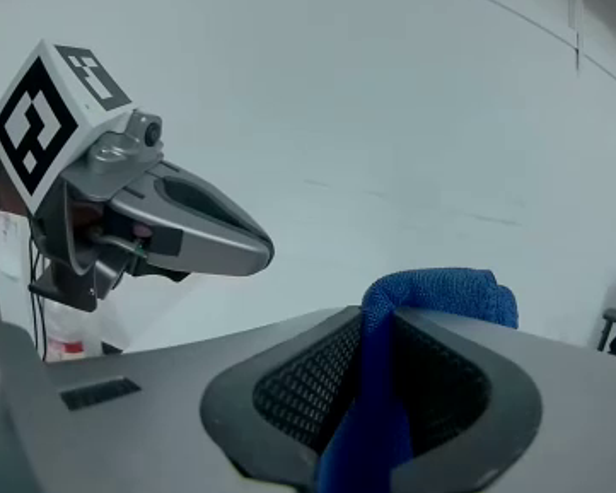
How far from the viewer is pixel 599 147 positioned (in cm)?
72.8

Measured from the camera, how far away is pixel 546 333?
1.04m

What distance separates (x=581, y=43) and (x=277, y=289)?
2.00 meters

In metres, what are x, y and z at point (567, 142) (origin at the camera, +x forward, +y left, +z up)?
(0.758, -1.227, 0.444)

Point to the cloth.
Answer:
[374,425]

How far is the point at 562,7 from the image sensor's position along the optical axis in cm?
53.2

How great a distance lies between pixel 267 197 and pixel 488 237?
3.043ft

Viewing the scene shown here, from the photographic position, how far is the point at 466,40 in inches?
27.65

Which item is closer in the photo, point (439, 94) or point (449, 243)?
point (439, 94)

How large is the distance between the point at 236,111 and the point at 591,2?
2153 mm

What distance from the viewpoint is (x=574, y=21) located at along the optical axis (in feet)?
1.77

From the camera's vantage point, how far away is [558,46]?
617mm

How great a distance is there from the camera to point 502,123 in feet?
2.58

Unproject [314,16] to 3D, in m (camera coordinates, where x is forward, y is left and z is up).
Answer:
(0.759, 0.032, 0.867)

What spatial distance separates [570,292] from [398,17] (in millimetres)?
1660

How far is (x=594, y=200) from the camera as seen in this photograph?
31.98 inches
